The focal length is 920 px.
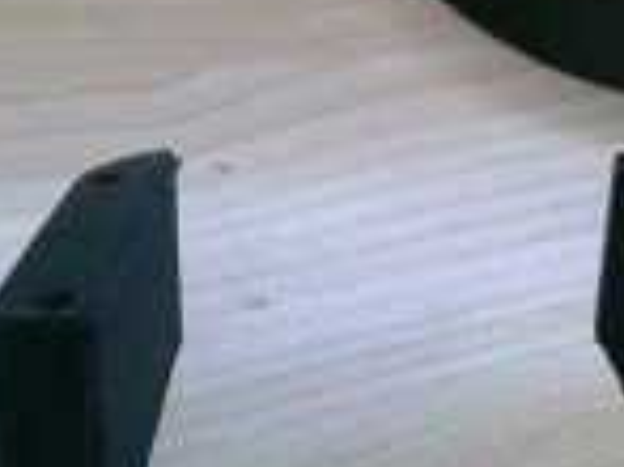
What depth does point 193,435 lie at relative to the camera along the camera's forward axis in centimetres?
16.0

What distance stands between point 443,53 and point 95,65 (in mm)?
84

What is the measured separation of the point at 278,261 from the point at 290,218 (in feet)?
0.034

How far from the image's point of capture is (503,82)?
0.736 feet

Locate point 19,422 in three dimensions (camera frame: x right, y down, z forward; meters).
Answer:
(-0.023, 0.015, 0.074)

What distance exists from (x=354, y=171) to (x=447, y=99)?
34 mm

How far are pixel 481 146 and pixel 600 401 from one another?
6.2cm

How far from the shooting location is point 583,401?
0.606ft

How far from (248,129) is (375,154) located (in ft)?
0.094

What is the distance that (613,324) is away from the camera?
0.332ft

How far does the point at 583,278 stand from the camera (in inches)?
7.90

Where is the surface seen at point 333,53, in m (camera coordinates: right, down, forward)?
(0.005, -0.042, 0.214)

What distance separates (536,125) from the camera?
0.220m

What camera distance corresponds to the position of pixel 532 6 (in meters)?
0.219

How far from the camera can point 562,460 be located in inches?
6.97

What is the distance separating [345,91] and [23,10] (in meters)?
0.073

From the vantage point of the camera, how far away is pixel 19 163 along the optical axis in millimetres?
177

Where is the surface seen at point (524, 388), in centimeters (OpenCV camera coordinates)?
(4.1, 3.0, 18.3)
